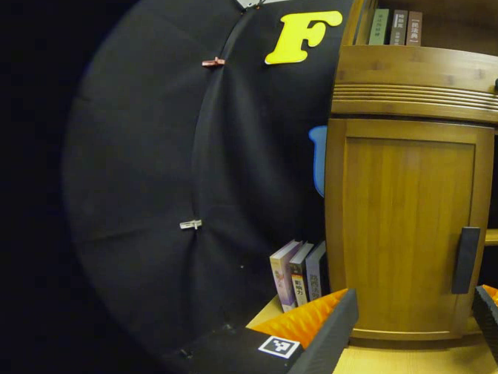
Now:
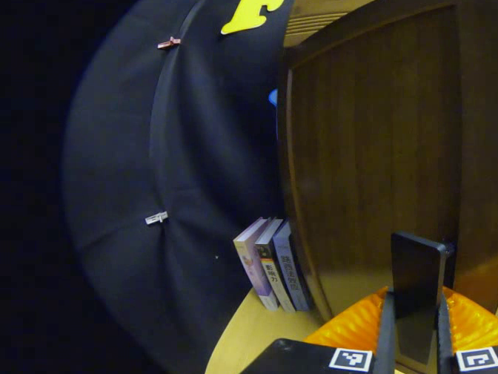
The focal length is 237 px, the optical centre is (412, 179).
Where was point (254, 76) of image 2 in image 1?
[296, 111]
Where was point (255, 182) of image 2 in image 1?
[289, 206]
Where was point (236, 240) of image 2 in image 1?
[272, 257]
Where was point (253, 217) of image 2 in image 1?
[286, 238]
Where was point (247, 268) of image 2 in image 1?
[277, 281]
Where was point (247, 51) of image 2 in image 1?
[290, 86]
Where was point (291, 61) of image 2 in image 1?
[337, 124]
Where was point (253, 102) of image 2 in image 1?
[293, 135]
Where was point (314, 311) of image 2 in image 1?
hidden
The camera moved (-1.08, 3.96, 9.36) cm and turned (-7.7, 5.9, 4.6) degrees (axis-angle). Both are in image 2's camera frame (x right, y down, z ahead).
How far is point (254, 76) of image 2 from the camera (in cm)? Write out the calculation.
In image 1: (296, 111)
Lens distortion: too large to triangulate
Depth: about 57.5 cm
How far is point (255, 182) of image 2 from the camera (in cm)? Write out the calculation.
In image 1: (289, 206)
Lens distortion: too large to triangulate
Depth: about 66.7 cm
